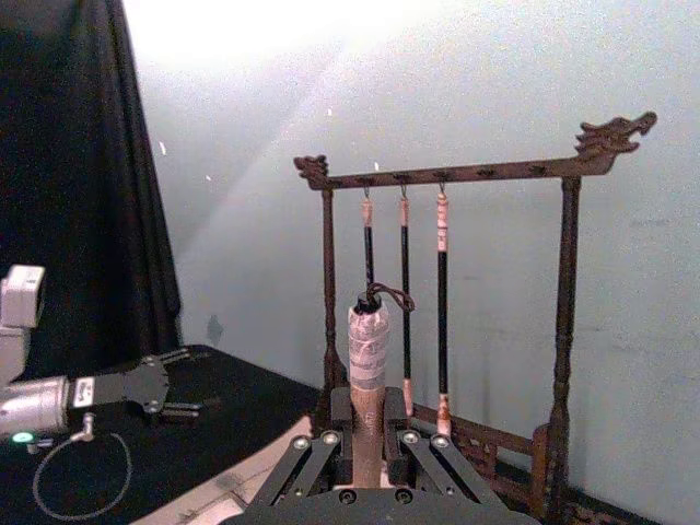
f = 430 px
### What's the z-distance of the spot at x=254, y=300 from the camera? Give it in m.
The camera depth at the spot at x=254, y=300 is 0.838 metres.

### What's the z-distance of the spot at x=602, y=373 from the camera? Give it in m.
The camera depth at the spot at x=602, y=373 is 0.431 metres.

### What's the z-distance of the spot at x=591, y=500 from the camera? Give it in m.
The camera depth at the spot at x=591, y=500 is 0.444 metres.

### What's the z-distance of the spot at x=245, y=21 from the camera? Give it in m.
The camera depth at the spot at x=245, y=21 is 0.713 metres.

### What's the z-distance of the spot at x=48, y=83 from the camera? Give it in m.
The camera depth at the spot at x=48, y=83 is 0.907 metres.

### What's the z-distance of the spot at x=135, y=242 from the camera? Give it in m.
The camera depth at the spot at x=135, y=242 is 0.996 metres.

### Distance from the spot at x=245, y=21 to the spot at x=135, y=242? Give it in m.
The distance from the spot at x=135, y=242 to the spot at x=245, y=21 is 0.557 metres.

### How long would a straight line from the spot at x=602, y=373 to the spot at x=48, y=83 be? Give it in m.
Taking depth into account, the spot at x=602, y=373 and the spot at x=48, y=83 are 1.126 metres apart.

